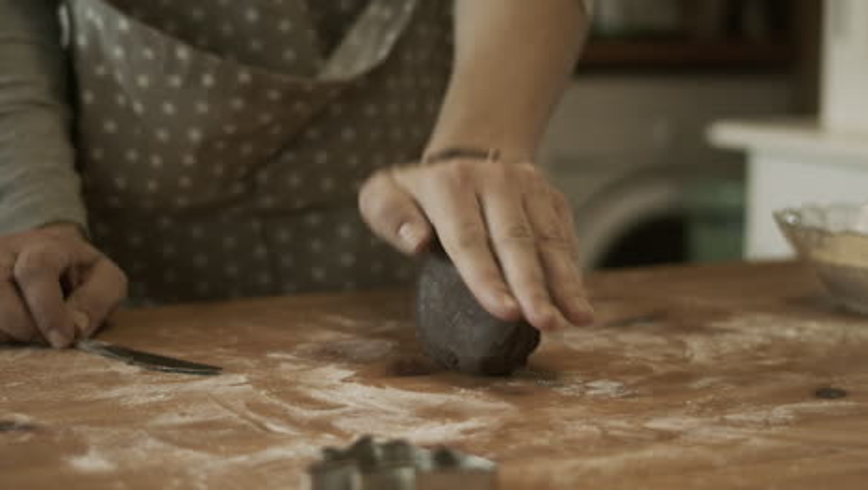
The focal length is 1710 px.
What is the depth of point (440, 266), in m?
1.12
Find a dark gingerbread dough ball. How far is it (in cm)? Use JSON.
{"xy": [466, 325], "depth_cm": 108.8}
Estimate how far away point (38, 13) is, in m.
1.42
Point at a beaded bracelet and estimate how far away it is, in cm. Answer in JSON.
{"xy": [460, 154], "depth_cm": 118.8}
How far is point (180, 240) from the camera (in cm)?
146.2
